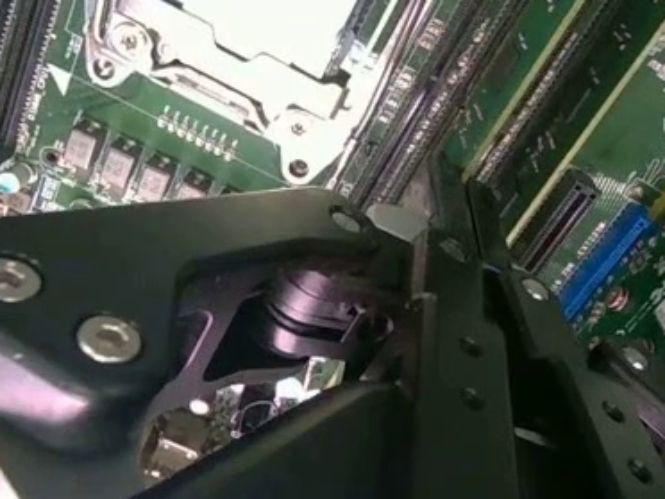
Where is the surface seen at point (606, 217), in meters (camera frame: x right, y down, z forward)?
(0.076, -0.009, 0.190)

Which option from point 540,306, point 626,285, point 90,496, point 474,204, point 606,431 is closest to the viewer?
point 90,496

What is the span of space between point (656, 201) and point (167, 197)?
5.27 inches

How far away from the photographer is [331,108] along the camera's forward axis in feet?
0.590

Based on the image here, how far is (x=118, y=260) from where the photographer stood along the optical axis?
0.281ft

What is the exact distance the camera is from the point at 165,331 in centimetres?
7.8

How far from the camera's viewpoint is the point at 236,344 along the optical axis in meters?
0.114

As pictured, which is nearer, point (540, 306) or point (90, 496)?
point (90, 496)

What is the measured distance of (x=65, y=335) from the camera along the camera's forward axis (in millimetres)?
72

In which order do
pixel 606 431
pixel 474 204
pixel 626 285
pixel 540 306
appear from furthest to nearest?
pixel 626 285 > pixel 474 204 > pixel 540 306 > pixel 606 431

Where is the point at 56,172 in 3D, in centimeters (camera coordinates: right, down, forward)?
(-7.7, -2.2, 20.6)

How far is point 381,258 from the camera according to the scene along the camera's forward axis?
122 mm

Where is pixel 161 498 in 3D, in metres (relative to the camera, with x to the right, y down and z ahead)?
(-0.015, 0.022, 0.065)

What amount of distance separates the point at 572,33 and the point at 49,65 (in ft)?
0.439

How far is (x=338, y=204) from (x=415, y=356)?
38 mm

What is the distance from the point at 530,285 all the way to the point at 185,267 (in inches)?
2.68

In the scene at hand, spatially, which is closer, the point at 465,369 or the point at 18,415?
the point at 18,415

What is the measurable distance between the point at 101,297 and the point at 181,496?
0.96 inches

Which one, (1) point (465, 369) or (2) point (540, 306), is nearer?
(1) point (465, 369)

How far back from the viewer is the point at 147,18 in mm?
174

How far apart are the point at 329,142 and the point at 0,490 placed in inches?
5.29

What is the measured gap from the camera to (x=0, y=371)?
69 millimetres

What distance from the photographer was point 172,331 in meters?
0.079
